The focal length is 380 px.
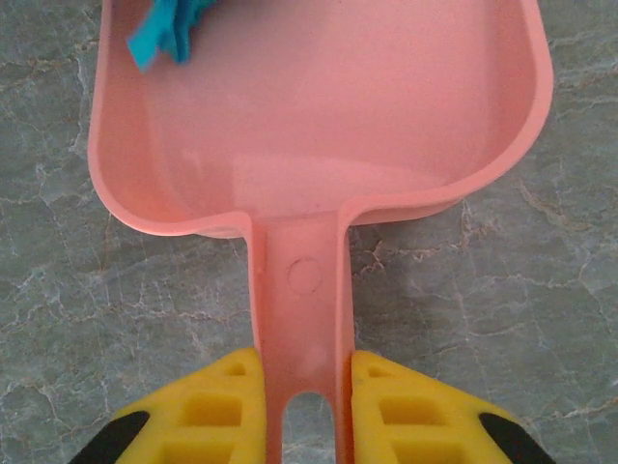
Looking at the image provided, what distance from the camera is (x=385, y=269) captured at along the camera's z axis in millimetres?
136

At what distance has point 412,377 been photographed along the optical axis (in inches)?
2.98

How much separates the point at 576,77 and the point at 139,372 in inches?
7.64

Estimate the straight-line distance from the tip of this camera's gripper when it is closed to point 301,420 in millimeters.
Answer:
56

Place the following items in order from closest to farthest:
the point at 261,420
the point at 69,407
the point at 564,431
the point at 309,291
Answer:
the point at 261,420
the point at 309,291
the point at 564,431
the point at 69,407

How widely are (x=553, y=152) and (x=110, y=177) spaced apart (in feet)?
0.49

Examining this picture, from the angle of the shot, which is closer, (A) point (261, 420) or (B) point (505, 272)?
(A) point (261, 420)

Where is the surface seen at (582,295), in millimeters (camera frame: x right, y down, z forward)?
(91, 22, 126)

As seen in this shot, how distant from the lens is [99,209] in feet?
0.50

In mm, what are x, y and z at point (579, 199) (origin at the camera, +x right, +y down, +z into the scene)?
(91, -10, 128)

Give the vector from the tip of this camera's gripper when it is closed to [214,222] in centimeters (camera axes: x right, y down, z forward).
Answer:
(-2.8, -3.7, 1.3)

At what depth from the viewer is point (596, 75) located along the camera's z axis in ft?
0.42

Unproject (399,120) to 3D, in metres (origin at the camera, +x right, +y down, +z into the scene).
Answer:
(0.032, -0.040, 0.139)

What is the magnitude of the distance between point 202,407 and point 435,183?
102 mm

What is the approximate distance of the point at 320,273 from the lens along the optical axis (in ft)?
0.33

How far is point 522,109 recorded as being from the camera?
10.5 cm

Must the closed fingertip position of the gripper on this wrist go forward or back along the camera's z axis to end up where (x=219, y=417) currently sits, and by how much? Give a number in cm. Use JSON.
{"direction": "back", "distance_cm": 2.2}

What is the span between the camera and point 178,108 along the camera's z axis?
0.501 feet

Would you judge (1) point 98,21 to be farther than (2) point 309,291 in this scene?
Yes

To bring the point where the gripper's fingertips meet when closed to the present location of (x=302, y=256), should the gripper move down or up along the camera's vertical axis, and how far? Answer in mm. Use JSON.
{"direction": "up", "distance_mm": 28}

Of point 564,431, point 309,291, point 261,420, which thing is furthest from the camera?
point 564,431

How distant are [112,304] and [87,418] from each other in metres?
0.05

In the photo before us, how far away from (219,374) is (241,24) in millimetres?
136

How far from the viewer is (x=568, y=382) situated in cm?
12.6

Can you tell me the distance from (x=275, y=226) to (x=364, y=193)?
43 millimetres

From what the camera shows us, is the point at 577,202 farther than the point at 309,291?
Yes

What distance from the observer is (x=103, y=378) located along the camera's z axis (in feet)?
0.49
